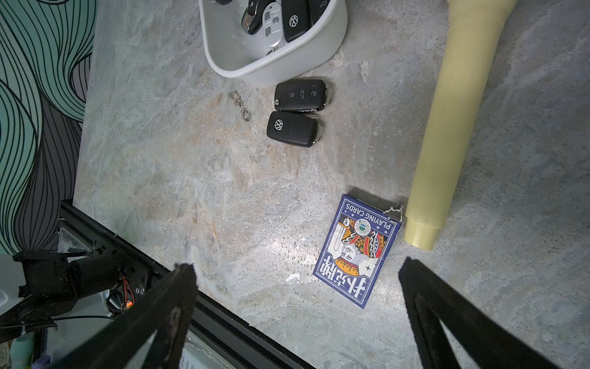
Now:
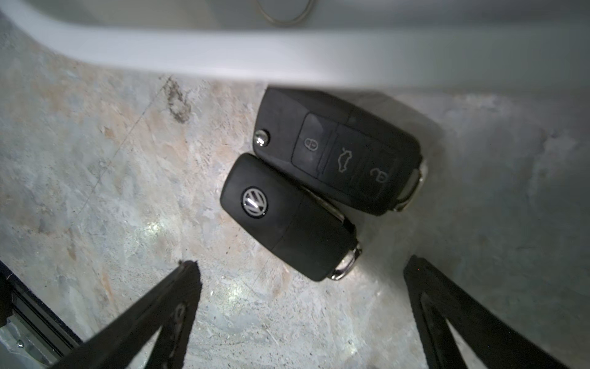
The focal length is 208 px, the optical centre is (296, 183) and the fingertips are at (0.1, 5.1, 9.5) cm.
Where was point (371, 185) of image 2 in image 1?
[310, 100]
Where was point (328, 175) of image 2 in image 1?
[299, 102]
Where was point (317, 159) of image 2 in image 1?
[294, 98]
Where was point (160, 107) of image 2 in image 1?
[239, 119]
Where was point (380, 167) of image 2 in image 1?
[312, 90]
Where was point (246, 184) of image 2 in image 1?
[274, 119]
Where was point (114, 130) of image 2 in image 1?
[220, 139]
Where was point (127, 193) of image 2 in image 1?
[225, 165]
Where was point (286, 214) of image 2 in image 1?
[289, 123]
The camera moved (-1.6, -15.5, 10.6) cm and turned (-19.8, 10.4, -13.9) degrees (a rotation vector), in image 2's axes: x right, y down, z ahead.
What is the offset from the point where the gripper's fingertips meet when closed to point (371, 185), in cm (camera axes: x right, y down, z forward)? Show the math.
Same point in image 1: (310, 100)
Lens distortion: small, but non-square pixels can throw off triangulation
Depth ≈ 7.8 cm
Right of the camera = (x − centre x) × depth / focal length = (371 − 296) × 7.8 / 208 = 2.8 cm
Down from the camera = (y − centre y) × depth / focal length = (185 − 183) × 7.8 / 208 = 0.1 cm
Offset = (right, down, depth) − fingertips = (2.8, 0.1, 7.8) − (0.1, 5.1, 9.5) = (2.7, -5.0, -1.7) cm
Would closing now pinch that exact spot? no
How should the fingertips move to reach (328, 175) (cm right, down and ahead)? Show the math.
Same point in image 1: (299, 102)
Lens distortion: small, but non-square pixels can throw off triangulation
Depth ≈ 8.3 cm
Right of the camera = (x − centre x) × depth / focal length = (328 − 296) × 8.3 / 208 = 1.3 cm
Down from the camera = (y − centre y) × depth / focal length = (175 − 183) × 8.3 / 208 = -0.3 cm
Offset = (right, down, depth) − fingertips = (1.3, -0.3, 8.3) − (0.1, 5.1, 9.5) = (1.2, -5.4, -1.2) cm
Would closing now pinch that exact spot? no
